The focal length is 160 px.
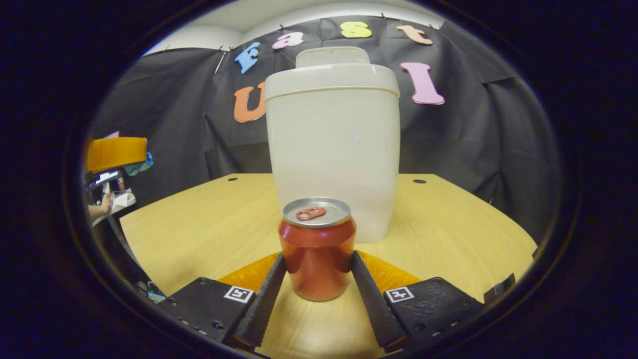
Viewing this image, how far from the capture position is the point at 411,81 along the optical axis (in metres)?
0.503

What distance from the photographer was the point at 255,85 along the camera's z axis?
2.432ft

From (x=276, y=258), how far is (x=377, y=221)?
177 millimetres

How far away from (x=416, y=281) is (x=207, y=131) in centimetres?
127.4

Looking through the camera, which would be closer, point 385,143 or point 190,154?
point 385,143

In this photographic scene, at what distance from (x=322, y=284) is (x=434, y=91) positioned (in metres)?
0.868

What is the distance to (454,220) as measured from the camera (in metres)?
0.265

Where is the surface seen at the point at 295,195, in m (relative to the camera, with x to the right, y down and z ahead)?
(-0.040, 0.019, 0.249)

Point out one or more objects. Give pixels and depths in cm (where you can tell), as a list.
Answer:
- pop can [317,247]: 10.4 cm
- raised lid [333,56]
- garbage bin [333,149]: 21.0 cm
- table [448,224]: 25.5 cm

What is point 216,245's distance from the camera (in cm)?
23.4

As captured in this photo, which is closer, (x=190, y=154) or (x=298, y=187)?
(x=298, y=187)

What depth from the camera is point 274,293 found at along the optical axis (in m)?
0.088

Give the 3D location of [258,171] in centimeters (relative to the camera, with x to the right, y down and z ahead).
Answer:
(-36.9, -8.7, 88.5)

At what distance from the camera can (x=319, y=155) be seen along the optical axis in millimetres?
216

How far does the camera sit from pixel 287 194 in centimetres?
25.2

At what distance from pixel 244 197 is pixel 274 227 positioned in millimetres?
239

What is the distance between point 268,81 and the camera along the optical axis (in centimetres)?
18.7

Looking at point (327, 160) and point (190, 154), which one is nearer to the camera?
point (327, 160)
